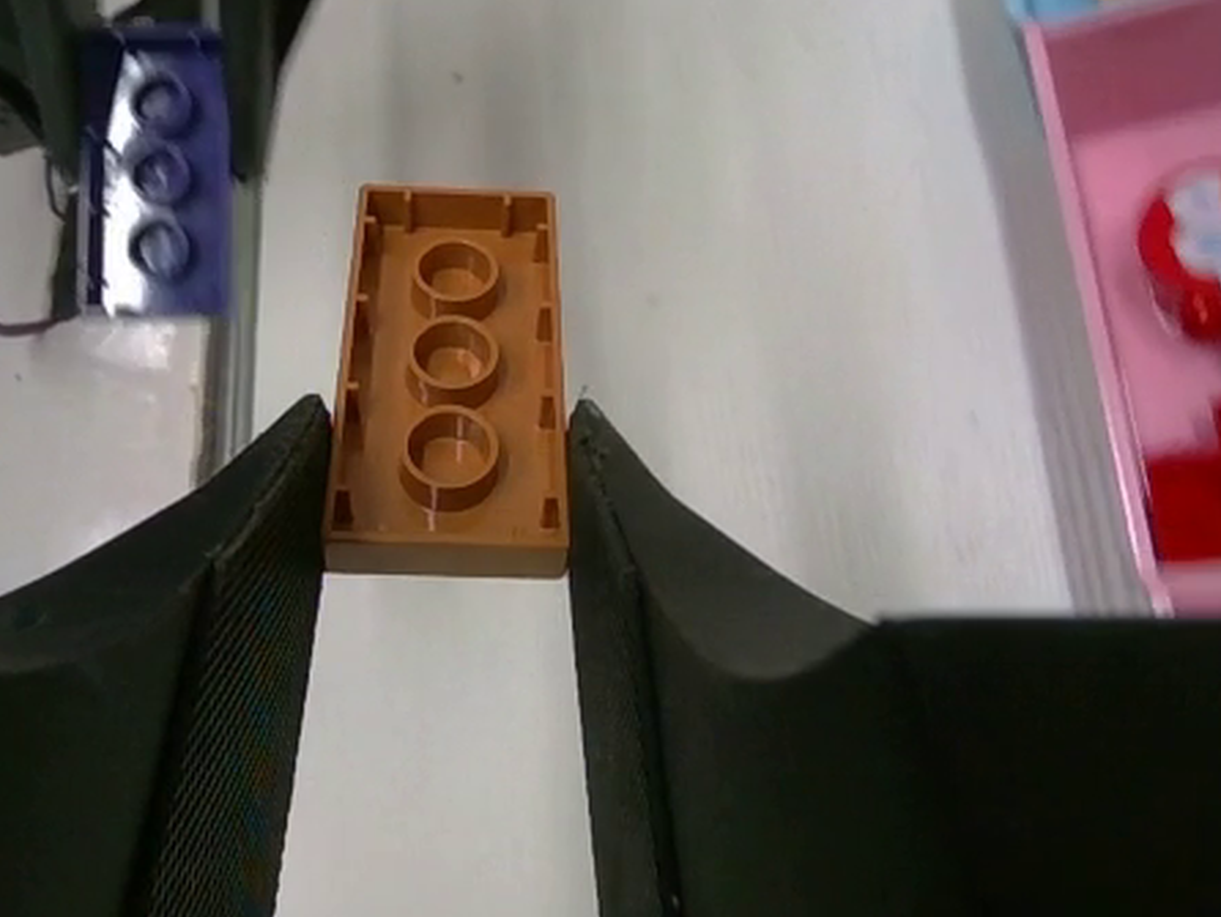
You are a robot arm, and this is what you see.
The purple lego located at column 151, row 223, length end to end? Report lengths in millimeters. 64 mm
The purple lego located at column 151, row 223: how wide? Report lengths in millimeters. 31 mm
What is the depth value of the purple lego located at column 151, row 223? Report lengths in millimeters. 231 mm
